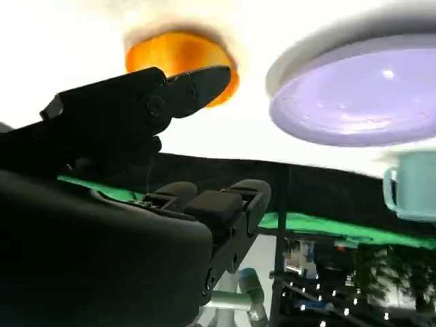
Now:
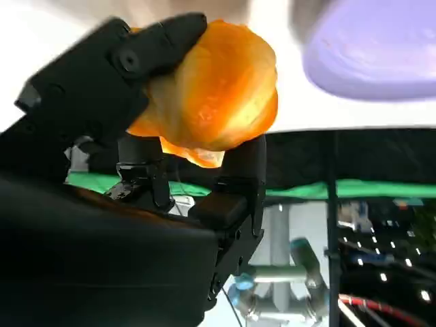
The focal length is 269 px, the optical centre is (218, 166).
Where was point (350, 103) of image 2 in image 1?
[299, 143]
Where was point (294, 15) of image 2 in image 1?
[267, 79]
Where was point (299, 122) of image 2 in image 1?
[261, 153]
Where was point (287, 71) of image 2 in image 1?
[258, 112]
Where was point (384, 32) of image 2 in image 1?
[317, 99]
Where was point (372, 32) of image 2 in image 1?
[311, 97]
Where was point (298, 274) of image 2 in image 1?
[243, 303]
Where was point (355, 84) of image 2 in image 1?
[301, 127]
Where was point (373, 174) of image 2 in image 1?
[317, 210]
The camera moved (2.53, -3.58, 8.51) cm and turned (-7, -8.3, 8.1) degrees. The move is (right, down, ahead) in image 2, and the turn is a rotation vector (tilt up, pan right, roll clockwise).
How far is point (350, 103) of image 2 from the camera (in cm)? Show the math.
Match in image 1: (299, 143)
Lens distortion: small
With the camera's turn undone = (299, 143) rotated by (7, 8.3, -8.1) degrees = (339, 92)
Parallax in x = 339 - 350 = -11 px
Pixels from centre = 339 - 218 = 121 px
Depth = (focal length · move right - pixels from centre · move ahead) / parallax = (269 · 2.53 - 121 · 8.51) / (-11) = (680.57 - 1029.71) / (-11) = -349.14 / (-11) = 31.7 cm
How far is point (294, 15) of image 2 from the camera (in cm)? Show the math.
Match in image 1: (267, 79)
Lens distortion: small
With the camera's turn undone = (267, 79) rotated by (7, 8.3, -8.1) degrees = (296, 28)
Parallax in y = 28 - 15 = 13 px
Pixels from centre = 28 - 166 = -138 px
Depth = (focal length · move down - pixels from centre · move ahead) / parallax = (269 · (-3.58) - (-138) · 8.51) / 13 = (-963.02 - (-1174.38)) / 13 = 211.36 / 13 = 16.3 cm
